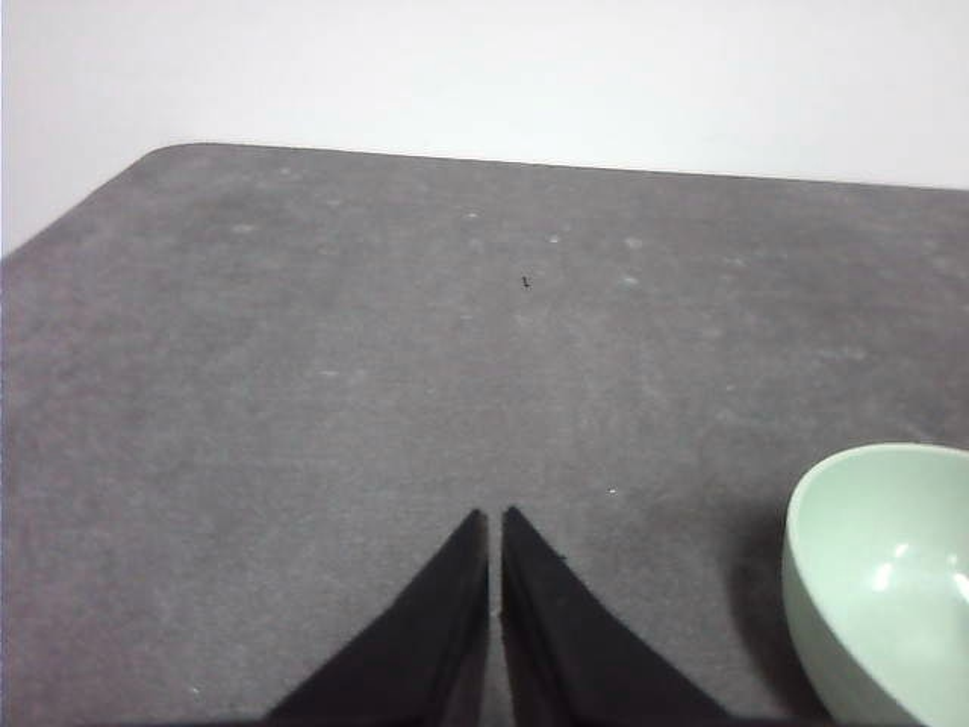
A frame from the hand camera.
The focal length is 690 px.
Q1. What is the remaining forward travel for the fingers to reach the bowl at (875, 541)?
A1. 0.118 m from the fingertips.

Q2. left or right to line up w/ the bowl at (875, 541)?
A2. That's right.

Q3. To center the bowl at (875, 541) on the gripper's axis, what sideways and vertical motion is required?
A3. You'd move 0.143 m to the right and 0.084 m down.

